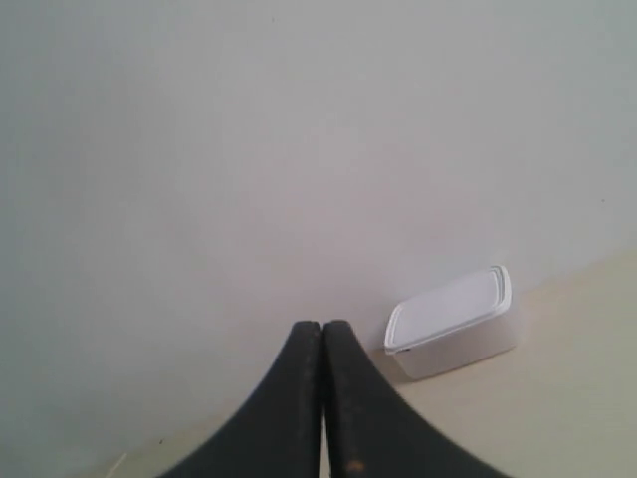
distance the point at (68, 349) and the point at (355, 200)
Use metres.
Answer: Best guess: 0.694 metres.
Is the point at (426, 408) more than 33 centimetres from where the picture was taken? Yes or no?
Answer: Yes
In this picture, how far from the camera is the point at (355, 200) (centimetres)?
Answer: Close to 73.3 centimetres.
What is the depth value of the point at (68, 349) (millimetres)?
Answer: Roughly 1010 millimetres from the viewpoint.
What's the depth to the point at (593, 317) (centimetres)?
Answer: The depth is 59.2 centimetres.
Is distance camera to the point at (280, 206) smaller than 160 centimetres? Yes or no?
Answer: Yes
